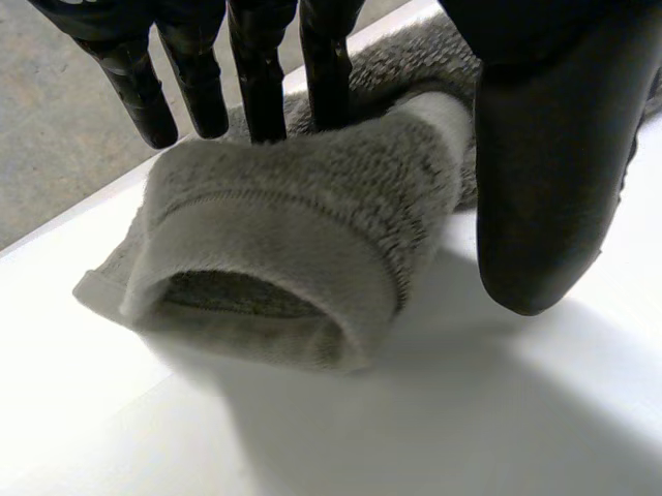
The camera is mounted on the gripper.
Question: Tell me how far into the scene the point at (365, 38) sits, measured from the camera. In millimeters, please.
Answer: 630 mm or so.

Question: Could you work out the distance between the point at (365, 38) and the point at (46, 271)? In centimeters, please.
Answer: I'd say 54.2 cm.

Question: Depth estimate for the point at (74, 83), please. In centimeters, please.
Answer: Around 54.5 cm.

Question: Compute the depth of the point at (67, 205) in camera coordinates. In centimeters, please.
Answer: Roughly 58.9 cm.

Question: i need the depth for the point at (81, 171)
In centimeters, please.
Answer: Roughly 58.3 cm from the viewpoint.

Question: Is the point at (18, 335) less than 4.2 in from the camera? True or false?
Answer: false

